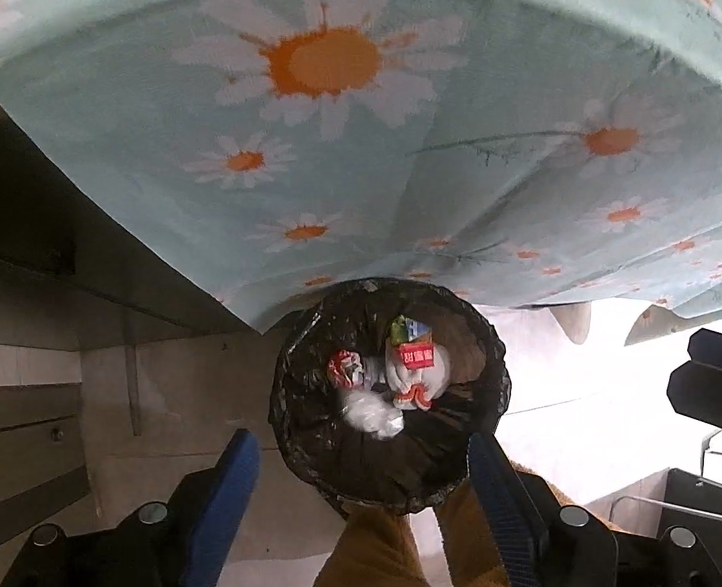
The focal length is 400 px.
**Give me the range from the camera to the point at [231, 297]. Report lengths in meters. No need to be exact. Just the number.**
0.31

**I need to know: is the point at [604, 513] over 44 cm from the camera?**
Yes.

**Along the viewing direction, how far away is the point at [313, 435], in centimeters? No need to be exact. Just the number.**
44

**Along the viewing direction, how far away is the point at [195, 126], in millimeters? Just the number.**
96

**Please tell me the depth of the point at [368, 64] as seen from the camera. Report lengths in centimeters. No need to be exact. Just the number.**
8

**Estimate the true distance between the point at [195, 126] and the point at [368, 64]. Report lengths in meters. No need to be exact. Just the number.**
0.05

